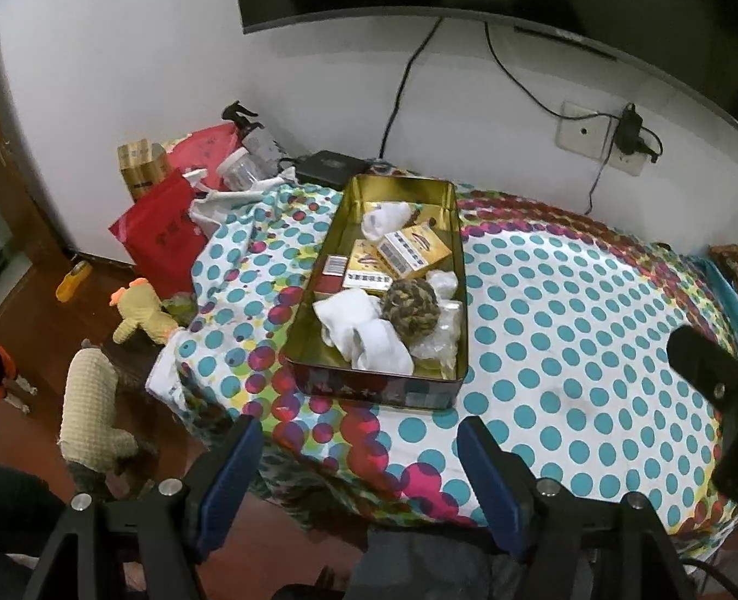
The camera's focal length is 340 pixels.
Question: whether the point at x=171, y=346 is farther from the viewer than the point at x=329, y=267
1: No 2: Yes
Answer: 2

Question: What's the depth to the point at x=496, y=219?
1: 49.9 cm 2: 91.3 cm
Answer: 1

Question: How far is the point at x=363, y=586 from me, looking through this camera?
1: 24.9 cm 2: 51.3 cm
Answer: 1

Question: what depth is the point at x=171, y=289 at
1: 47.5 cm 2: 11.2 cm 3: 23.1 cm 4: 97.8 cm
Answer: 1

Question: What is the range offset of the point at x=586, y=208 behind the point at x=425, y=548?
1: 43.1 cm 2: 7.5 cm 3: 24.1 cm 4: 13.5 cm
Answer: 3

